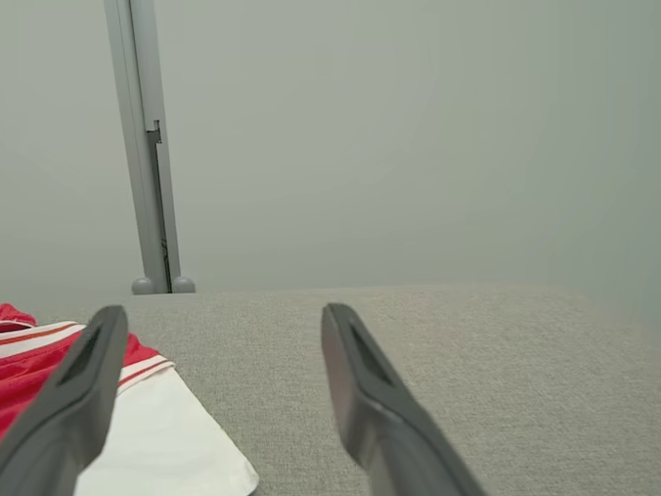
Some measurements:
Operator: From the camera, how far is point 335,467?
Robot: It's roughly 26.9 cm from the lens.
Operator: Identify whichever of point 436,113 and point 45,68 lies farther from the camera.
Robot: Point 436,113 is further.
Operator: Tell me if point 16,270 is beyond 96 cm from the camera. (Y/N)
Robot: N.
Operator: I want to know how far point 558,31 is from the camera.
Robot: It's roughly 78.4 cm from the lens.
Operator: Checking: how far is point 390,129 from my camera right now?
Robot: Roughly 78.9 cm.
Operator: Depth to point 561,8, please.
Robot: 77.3 cm.
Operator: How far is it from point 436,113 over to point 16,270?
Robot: I get 74.3 cm.
